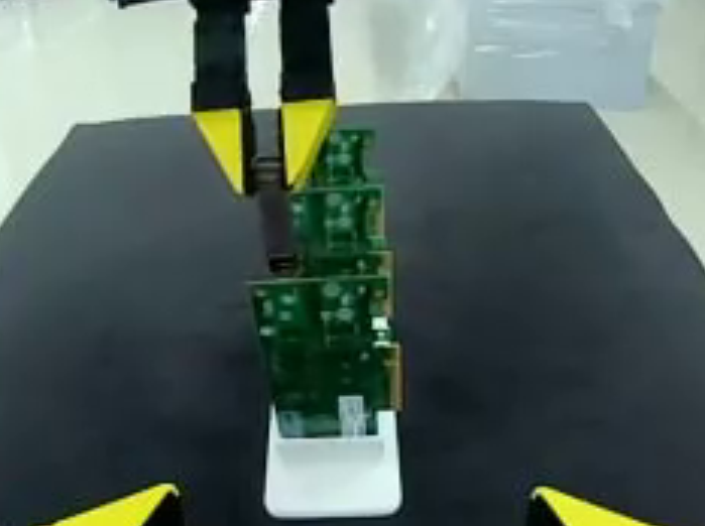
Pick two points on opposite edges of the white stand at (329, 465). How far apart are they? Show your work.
Physical span ~ 7.9 cm
Opposite edges: (266, 467), (396, 464)
Apparent span = sqrt((396 - 266)**2 + (467 - 464)**2) = 130 px
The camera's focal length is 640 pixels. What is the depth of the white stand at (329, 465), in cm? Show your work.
Distance from the camera = focal length * physical span / apparent span = 640 * 7.9 / 130 = 38.9 cm
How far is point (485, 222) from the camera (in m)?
0.585
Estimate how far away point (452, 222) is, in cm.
58.6
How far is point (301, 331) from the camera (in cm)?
30.1
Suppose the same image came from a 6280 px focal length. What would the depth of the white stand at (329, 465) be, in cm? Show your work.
Distance from the camera = focal length * physical span / apparent span = 6280 * 7.9 / 130 = 381.6 cm
